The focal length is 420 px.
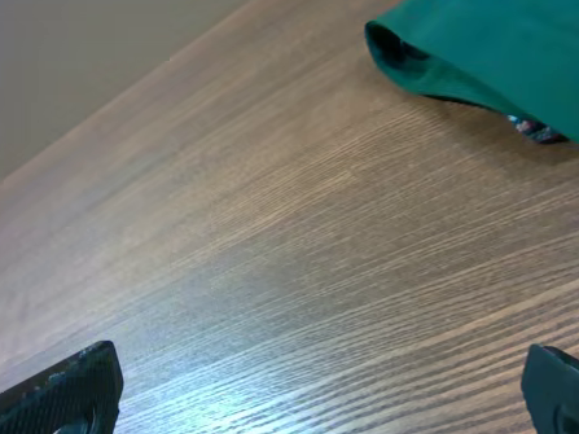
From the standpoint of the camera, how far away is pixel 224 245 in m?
0.32

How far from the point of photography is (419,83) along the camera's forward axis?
0.27 metres

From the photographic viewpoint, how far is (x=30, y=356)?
1.293 ft

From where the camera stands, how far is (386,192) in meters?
0.26

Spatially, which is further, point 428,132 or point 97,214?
point 97,214

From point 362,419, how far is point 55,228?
17.33 inches

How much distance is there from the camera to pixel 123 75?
2.004ft

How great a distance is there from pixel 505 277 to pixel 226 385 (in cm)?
16.9

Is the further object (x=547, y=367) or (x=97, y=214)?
(x=97, y=214)

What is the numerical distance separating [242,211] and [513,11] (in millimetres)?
223

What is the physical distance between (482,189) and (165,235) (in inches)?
10.34

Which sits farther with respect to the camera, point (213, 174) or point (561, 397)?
point (213, 174)

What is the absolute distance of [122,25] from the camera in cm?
56.1

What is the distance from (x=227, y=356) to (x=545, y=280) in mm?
185

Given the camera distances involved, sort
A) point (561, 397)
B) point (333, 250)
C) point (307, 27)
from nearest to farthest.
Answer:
point (561, 397)
point (333, 250)
point (307, 27)

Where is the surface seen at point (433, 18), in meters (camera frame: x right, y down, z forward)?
(0.090, -0.124, 0.252)

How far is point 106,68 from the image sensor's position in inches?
23.67

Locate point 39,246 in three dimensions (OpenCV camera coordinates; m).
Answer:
(-0.283, 0.034, 0.507)

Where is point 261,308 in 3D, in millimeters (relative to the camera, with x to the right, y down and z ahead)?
(-17, 58, 269)

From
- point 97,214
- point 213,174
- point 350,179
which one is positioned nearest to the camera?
point 350,179

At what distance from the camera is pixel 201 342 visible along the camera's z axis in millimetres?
284

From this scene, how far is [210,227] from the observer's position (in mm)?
344

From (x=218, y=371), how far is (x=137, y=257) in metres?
0.16
